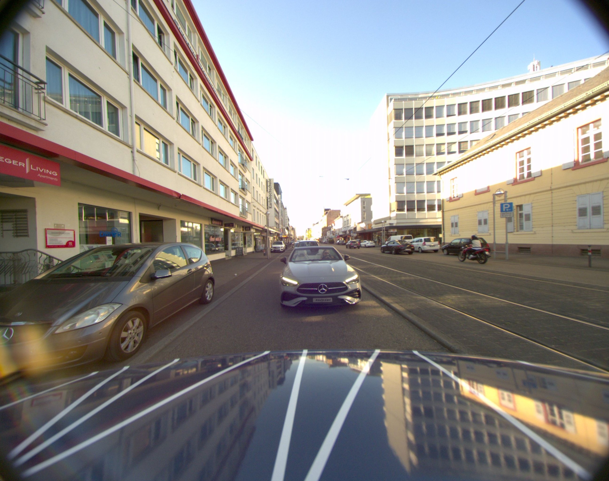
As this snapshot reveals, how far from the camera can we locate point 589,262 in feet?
36.8

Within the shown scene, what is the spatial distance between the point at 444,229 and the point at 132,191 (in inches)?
1094

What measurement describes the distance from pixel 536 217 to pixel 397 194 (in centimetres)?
2320

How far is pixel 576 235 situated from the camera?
12797mm

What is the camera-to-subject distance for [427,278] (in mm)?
8090

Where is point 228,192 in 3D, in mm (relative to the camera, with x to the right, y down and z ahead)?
(-7252, -4695, 20086)

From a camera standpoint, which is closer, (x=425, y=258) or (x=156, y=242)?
(x=156, y=242)

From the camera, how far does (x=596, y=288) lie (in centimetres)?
644

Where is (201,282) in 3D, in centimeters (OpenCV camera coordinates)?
(-246, 94, 503)

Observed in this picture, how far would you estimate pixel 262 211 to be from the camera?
37.7 m

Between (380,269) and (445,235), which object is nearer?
(380,269)

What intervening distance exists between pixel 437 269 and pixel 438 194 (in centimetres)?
3241

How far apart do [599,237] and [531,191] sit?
4783mm

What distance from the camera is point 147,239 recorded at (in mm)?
11763

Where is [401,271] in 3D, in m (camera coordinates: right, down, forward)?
(4.54, 1.34, 10.16)

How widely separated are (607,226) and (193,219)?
23.2m

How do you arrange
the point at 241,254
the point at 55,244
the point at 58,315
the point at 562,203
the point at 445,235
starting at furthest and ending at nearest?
1. the point at 445,235
2. the point at 241,254
3. the point at 562,203
4. the point at 55,244
5. the point at 58,315

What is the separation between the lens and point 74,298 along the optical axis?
2.79 metres

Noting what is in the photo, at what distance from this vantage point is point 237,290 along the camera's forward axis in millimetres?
7502

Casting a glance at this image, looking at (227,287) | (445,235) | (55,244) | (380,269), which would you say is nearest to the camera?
(55,244)

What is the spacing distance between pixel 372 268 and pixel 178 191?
36.6ft

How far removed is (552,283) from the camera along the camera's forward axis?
270 inches

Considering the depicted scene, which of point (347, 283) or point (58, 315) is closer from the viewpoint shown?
point (58, 315)
